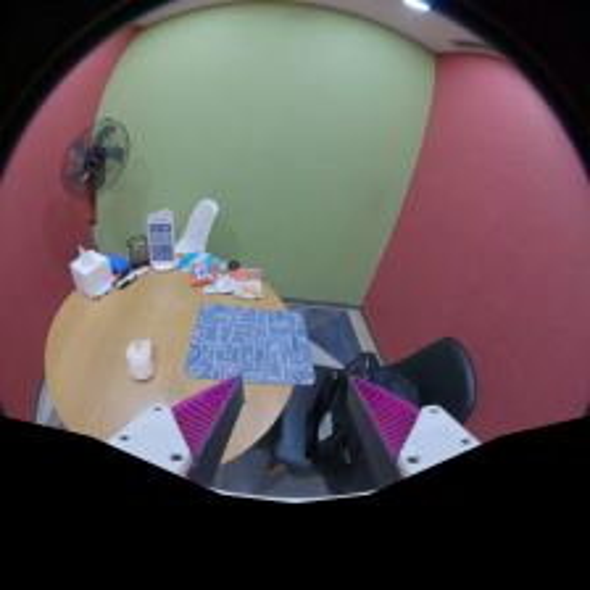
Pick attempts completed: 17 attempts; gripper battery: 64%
Check whether the distance from the camera to the round wooden table near (119, 322) is below 95cm. (Y/N)
Y.

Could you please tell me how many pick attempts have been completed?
17 attempts

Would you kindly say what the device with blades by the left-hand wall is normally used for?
It is normally used to move air around and keep people cool.

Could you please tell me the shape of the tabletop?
Round

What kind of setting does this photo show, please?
A small indoor room with red and green walls

Compare the blue patterned mat near (251, 338) with the white cup near (140, 359): which one is closer to the camera?
The white cup.

Is point (248, 133) in excess of 50cm from the lens? (Y/N)
Y.

